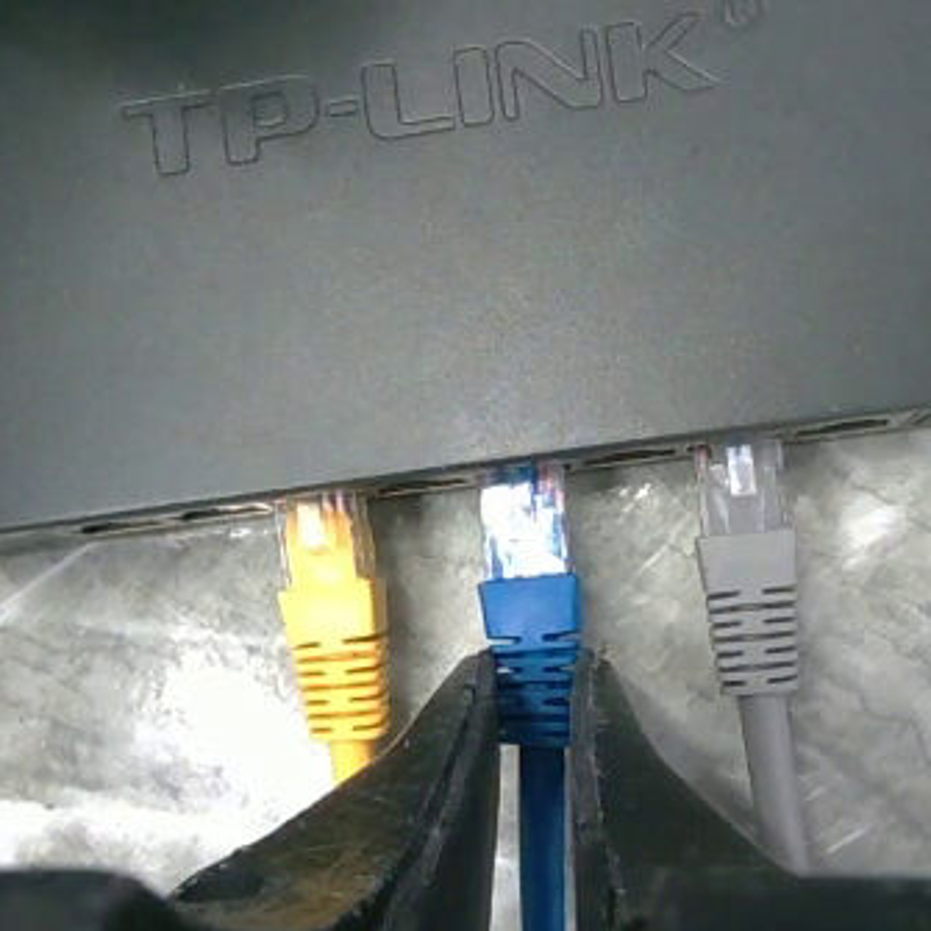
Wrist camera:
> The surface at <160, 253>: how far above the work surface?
about 1.1 inches
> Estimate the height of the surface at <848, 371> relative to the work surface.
about 1.0 inches
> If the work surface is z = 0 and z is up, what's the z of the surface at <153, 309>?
about 1.1 inches
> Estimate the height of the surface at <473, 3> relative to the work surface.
about 1.1 inches
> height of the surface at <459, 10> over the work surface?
about 1.1 inches
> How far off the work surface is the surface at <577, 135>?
about 1.1 inches
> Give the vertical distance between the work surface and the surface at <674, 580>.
about 0.0 inches
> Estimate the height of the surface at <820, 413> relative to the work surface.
about 1.0 inches
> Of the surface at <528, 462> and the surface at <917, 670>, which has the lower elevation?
the surface at <917, 670>
